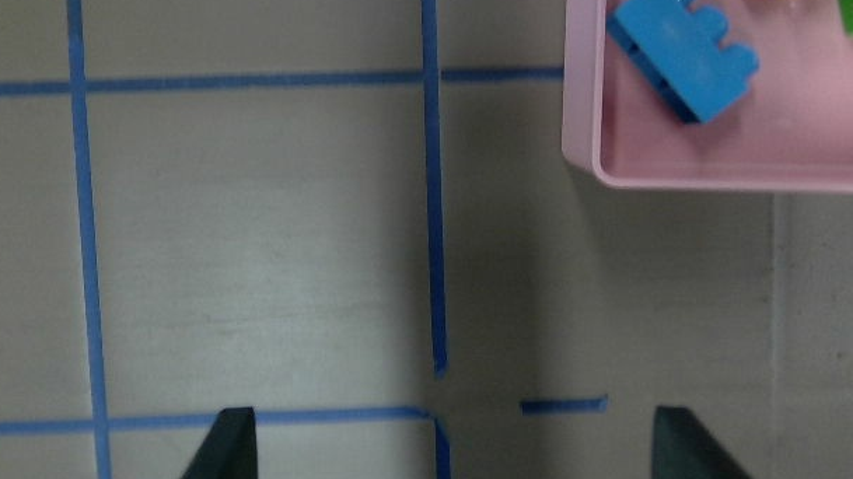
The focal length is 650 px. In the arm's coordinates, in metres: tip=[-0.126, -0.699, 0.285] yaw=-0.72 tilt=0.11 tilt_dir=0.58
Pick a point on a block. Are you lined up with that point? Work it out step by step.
Block: at (671, 41)
Going straight down, the gripper lands at: (418, 262)
Error right in the image ~ 0.162 m
Error up in the image ~ 0.142 m
Image right, in the arm's axes = (cos(yaw), sin(yaw)) = (cos(-0.72), sin(-0.72)) = (0.752, -0.659)
Image up, in the arm's axes = (-sin(yaw), cos(yaw)) = (0.659, 0.752)
Move = error right * image right + error up * image up = 0.162 * (0.752, -0.659) + 0.142 * (0.659, 0.752) = (0.215, 0.000) m
New position = tip + move = (-0.126, -0.699) + (0.215, 0.000) = (0.089, -0.699) m
Length of the move = sqrt(0.215**2 + 0.000**2) = 0.215 m
Lined up (within 0.02 m)? 0.215 >= 0.02, so no
